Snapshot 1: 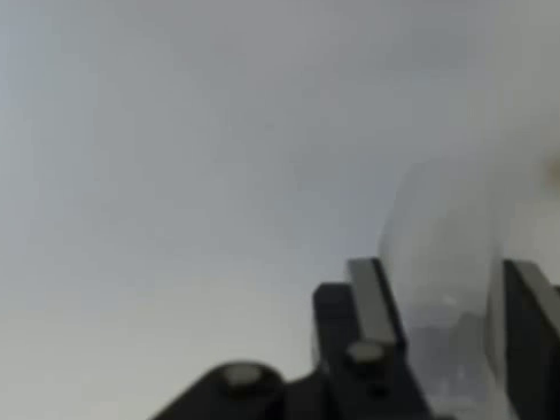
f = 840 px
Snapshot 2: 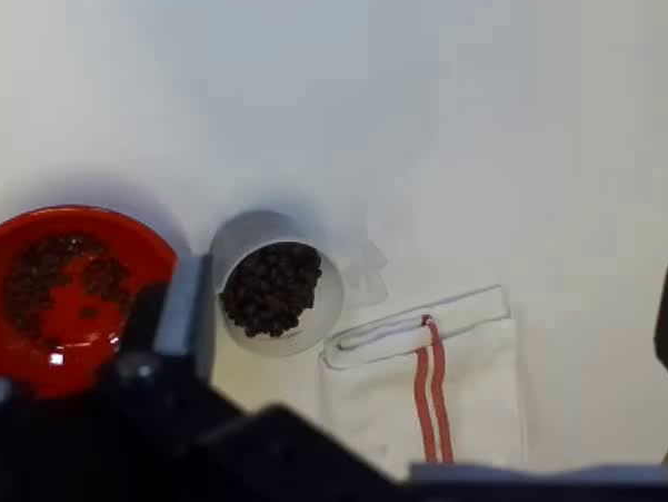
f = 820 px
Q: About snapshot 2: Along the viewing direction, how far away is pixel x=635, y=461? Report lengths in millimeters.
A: Roughly 791 millimeters
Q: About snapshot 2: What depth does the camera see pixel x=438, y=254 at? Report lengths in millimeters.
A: Roughly 650 millimeters
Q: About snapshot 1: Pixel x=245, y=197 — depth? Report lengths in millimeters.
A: Roughly 262 millimeters
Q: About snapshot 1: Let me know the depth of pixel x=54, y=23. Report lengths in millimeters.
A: Roughly 257 millimeters
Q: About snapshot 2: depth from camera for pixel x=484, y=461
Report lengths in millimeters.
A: Roughly 721 millimeters
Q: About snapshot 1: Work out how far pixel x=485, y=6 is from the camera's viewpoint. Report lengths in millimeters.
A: Roughly 240 millimeters
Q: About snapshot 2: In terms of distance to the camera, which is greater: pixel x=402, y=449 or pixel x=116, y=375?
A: Pixel x=402, y=449
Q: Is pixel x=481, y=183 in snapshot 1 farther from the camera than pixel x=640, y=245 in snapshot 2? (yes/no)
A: No
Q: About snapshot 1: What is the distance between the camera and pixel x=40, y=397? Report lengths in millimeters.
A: Roughly 287 millimeters
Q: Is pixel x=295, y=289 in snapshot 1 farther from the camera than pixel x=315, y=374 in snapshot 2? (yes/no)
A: No
